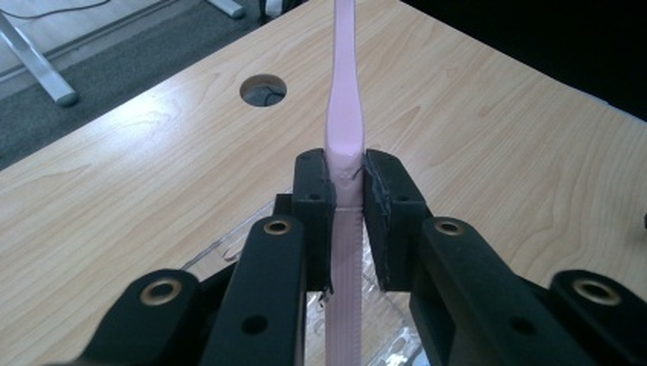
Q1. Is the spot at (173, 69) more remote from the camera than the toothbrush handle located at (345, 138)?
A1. Yes

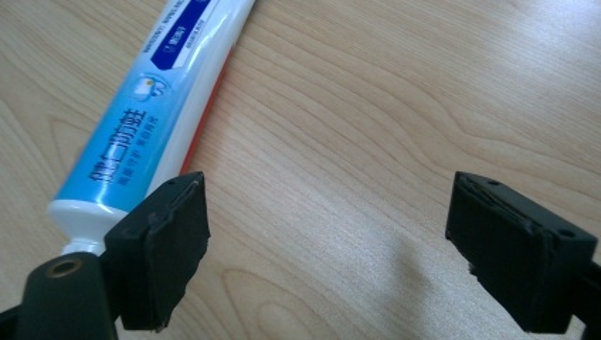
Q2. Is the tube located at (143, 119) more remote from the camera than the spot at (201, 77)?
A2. No

